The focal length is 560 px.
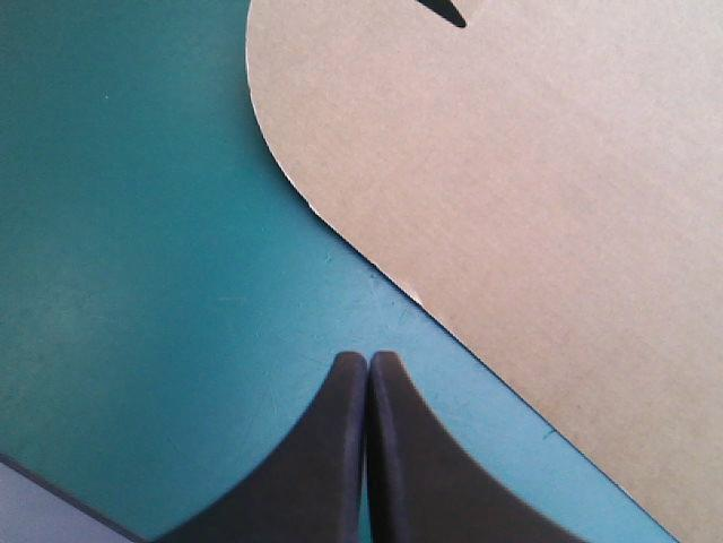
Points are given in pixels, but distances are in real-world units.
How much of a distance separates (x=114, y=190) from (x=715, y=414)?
259mm

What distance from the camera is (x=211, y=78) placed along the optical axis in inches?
10.50

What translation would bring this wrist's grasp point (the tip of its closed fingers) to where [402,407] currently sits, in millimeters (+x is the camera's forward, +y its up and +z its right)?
(-29, 5, 6)

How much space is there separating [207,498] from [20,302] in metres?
0.113

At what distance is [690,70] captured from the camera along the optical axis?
257 millimetres

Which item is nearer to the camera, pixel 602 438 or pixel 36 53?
pixel 602 438

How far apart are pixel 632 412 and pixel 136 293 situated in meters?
0.201

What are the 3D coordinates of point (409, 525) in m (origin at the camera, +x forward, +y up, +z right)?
(0.062, -0.031, 0.005)

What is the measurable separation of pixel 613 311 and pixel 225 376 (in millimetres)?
156

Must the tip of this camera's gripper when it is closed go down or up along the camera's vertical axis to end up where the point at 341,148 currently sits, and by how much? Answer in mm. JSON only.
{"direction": "up", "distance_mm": 76}

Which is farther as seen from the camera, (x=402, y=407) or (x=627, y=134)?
(x=627, y=134)

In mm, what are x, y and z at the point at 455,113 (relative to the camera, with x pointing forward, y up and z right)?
(254, 60, 43)

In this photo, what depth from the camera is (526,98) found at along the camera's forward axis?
0.840 feet

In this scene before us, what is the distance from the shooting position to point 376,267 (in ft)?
0.769

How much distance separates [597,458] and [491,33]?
192 mm

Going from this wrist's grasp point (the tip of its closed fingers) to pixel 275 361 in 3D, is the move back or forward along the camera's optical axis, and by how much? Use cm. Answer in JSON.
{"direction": "forward", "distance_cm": 9.9}

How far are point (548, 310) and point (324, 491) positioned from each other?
173mm

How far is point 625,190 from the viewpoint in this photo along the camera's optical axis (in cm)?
23.8

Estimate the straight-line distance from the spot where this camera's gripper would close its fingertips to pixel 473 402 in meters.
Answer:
0.104

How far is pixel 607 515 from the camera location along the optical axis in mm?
200

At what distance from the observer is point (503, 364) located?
216 millimetres

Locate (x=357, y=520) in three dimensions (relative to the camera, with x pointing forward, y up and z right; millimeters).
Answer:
(64, -32, 0)

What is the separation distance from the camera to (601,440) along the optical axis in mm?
208

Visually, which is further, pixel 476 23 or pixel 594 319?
pixel 476 23

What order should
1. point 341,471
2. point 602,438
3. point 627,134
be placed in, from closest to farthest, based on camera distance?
point 341,471
point 602,438
point 627,134

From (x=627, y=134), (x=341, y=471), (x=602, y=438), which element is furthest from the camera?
(x=627, y=134)

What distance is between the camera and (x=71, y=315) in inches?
9.13
